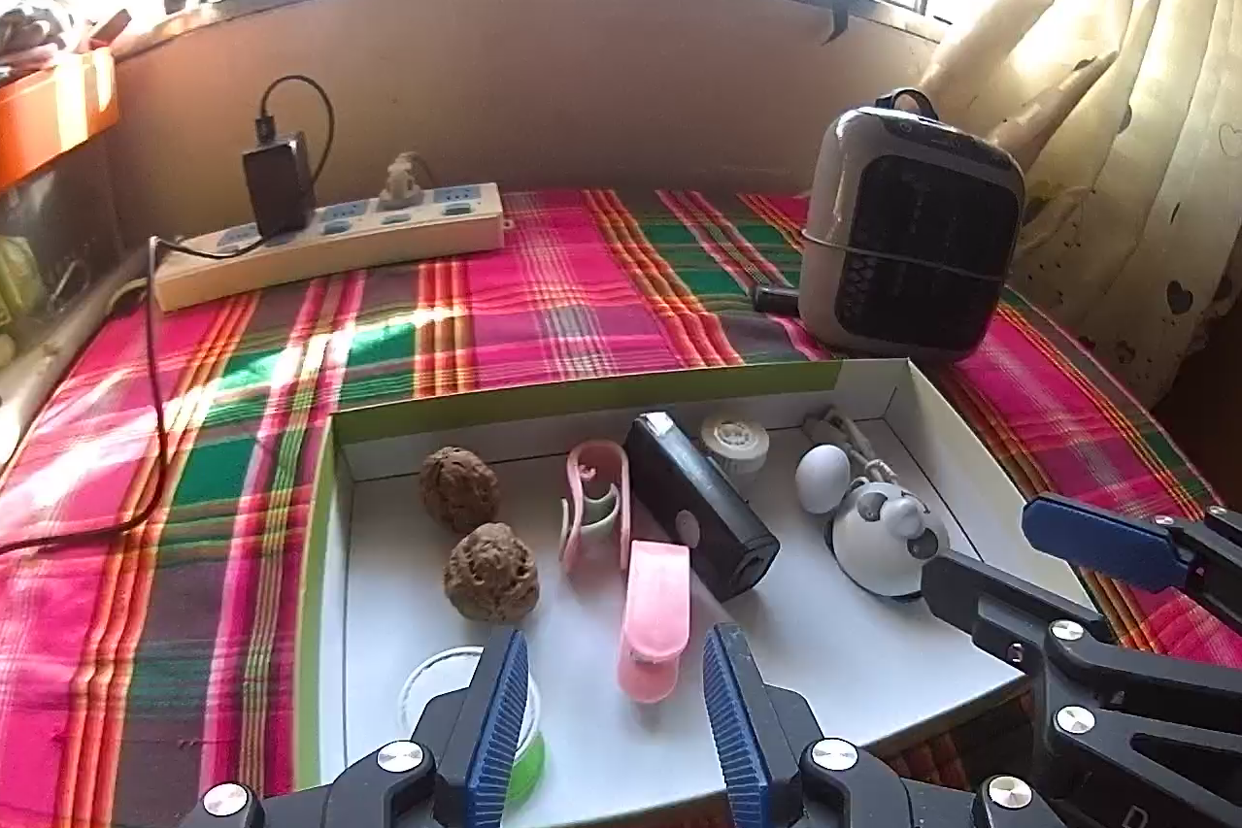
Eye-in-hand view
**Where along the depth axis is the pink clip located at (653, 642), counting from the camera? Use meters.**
about 0.15m

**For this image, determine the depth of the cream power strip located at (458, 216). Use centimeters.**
about 35cm

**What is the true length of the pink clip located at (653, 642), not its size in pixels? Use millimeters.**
about 47mm

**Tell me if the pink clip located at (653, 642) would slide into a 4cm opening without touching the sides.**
yes

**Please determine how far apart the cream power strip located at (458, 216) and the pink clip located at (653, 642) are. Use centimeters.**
about 31cm

